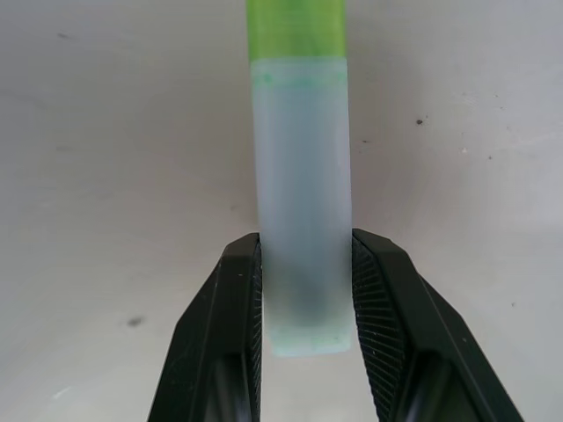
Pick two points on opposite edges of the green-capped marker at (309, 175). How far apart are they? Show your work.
Actual size ≈ 2.3 cm
Opposite edges: (256, 178), (349, 174)
Size in the image = √((349 − 256)² + (178 − 174)²) = 93 px
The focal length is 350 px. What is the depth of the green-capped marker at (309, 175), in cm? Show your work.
Depth = focal length × actual size ÷ size in the image = 350 × 2.3 ÷ 93 = 8.7 cm
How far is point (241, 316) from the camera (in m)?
0.06
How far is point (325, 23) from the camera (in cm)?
7.6
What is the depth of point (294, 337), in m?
0.09
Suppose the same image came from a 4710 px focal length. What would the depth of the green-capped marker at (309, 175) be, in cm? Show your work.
Depth = focal length × actual size ÷ size in the image = 4710 × 2.3 ÷ 93 = 116.5 cm
